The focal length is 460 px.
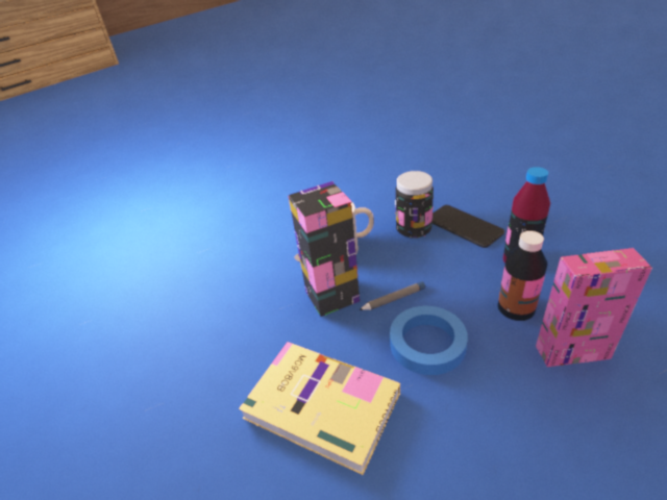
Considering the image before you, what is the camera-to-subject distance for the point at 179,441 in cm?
60.4

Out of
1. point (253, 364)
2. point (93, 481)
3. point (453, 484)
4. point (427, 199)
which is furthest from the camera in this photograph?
point (427, 199)

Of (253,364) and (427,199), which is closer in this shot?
(253,364)

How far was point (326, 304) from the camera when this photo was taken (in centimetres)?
74.1

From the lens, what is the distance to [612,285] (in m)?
0.546

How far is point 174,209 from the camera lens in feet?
3.471

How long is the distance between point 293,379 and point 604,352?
1.410ft

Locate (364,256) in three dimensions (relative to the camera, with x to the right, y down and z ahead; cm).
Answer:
(5.8, 1.3, 86.2)

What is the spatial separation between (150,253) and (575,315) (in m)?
0.771

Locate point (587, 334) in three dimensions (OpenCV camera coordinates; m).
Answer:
(0.333, 0.111, 0.600)

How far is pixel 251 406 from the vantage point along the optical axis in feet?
1.992

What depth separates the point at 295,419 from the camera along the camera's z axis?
587 millimetres

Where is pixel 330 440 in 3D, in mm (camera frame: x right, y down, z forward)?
(-3, 233, 560)

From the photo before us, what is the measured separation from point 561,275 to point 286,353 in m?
0.386

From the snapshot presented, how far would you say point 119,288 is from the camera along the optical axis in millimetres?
859

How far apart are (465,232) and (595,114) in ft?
2.195

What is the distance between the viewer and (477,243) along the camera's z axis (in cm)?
85.1

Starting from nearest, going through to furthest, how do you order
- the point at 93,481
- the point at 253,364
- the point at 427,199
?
the point at 93,481, the point at 253,364, the point at 427,199

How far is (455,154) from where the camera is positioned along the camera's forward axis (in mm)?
1134

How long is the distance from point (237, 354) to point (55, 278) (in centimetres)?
45.3

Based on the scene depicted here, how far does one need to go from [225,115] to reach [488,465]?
1.284 m

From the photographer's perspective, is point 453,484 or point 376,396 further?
point 376,396

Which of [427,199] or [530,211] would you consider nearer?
[530,211]
